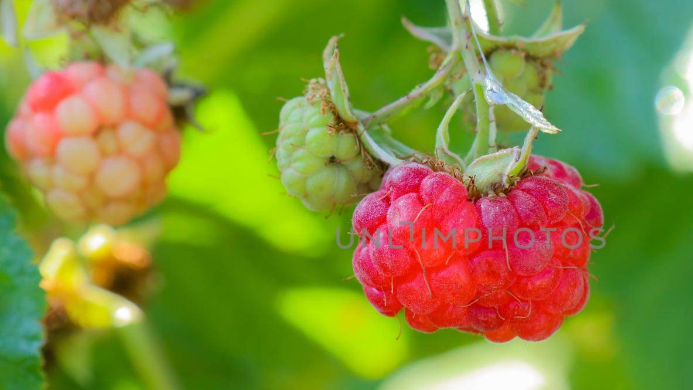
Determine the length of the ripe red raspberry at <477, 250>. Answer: It measures roughly 20 mm.
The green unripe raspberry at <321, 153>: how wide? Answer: 10 mm or so.
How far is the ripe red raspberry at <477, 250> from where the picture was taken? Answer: Estimated at 125 mm.
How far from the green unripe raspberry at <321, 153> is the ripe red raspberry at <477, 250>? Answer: approx 17 mm
